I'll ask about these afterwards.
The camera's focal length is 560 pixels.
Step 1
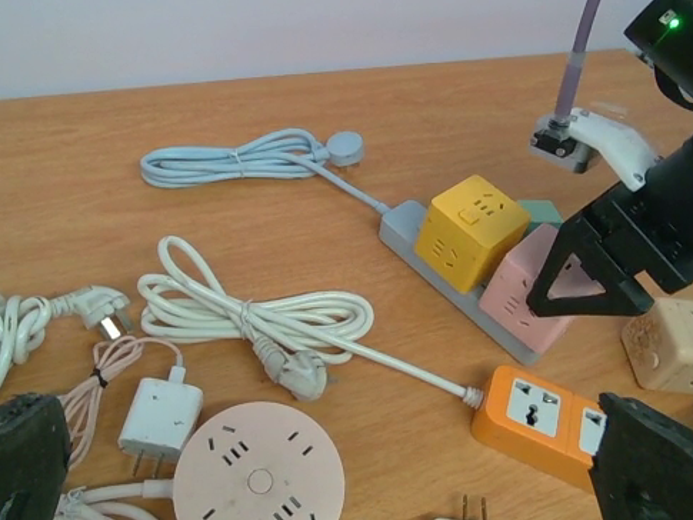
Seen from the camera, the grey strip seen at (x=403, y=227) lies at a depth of 0.488 m.
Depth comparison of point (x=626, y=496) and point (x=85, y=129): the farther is point (x=85, y=129).
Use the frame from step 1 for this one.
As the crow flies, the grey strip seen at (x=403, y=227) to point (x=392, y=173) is 0.107 m.
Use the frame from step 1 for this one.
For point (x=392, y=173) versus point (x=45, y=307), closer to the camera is point (x=45, y=307).
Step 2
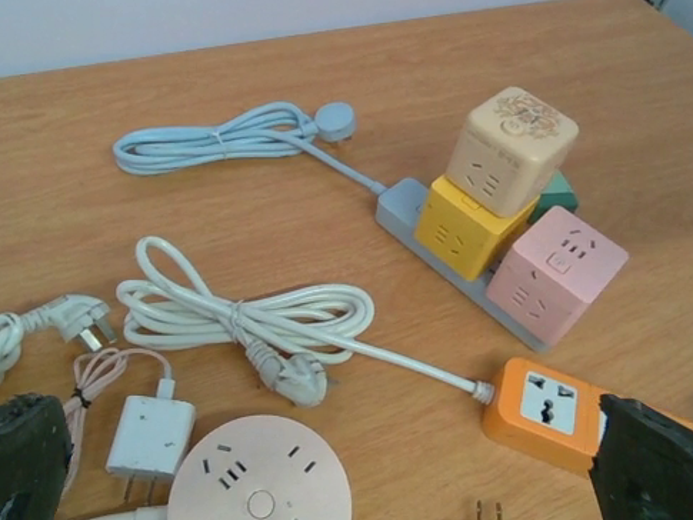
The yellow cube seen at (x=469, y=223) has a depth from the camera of 0.382 m.
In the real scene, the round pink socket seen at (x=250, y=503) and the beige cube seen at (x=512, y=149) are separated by 0.253 m, point to point.
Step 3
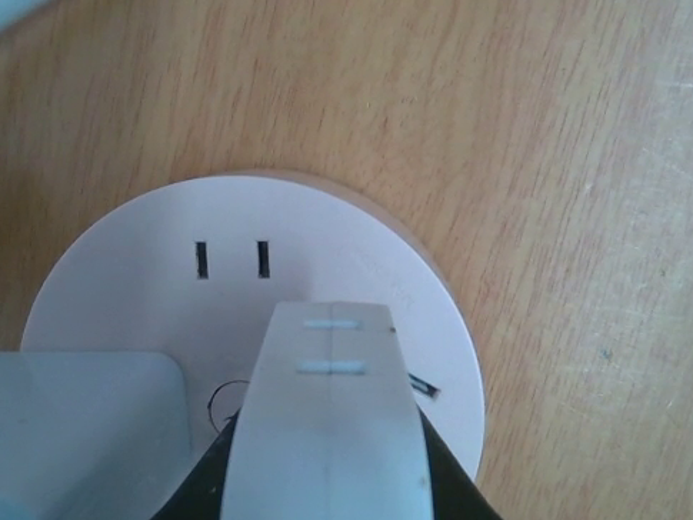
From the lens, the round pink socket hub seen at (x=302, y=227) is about 0.109 m away.
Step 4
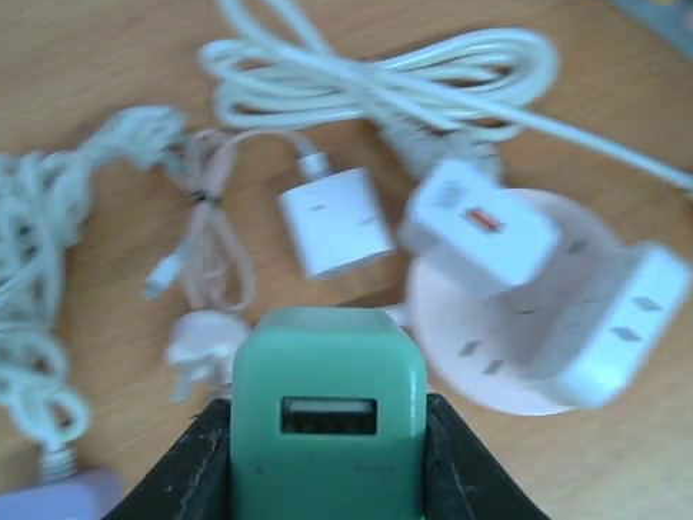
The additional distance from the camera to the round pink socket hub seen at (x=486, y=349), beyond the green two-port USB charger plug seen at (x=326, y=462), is 0.170 m.
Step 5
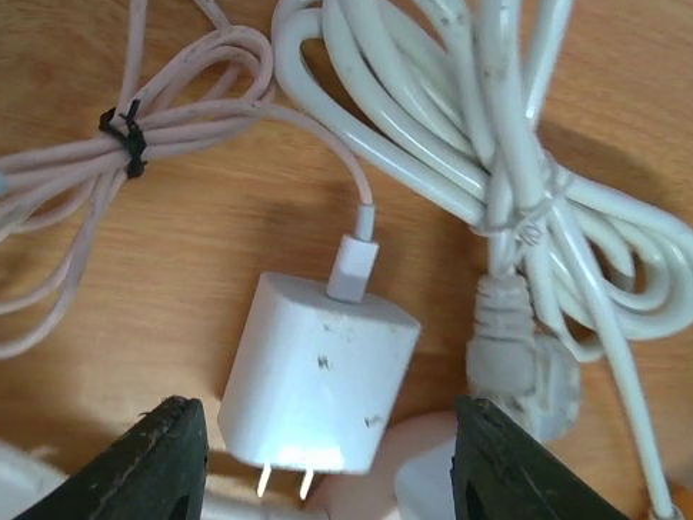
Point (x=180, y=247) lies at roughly 0.141 m from the camera.
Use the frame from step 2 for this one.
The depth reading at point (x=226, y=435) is 0.329 m.
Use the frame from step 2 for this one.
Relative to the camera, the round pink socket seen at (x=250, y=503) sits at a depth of 0.310 m.
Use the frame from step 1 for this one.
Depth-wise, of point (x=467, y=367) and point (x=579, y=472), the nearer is point (x=579, y=472).
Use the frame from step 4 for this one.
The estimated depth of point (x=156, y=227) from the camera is 0.282 m.
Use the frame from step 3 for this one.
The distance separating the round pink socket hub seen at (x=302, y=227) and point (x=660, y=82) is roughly 0.090 m.
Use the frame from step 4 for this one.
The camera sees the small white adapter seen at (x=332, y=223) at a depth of 0.256 m.
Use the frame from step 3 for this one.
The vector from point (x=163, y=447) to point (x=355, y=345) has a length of 0.046 m.
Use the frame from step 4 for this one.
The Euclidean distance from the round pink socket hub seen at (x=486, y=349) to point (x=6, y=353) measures 0.214 m.
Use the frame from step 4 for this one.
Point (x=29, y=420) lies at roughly 0.250 m from the camera.
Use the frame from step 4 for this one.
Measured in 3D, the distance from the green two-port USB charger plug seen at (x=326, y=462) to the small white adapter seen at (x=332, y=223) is 0.185 m.
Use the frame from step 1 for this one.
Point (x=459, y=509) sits 0.369 m from the camera.
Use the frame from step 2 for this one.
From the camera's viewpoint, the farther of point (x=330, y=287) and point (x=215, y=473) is point (x=330, y=287).
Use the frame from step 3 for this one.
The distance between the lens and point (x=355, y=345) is 0.084 m.
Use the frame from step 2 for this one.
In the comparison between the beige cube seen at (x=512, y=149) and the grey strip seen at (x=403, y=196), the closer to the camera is the beige cube.
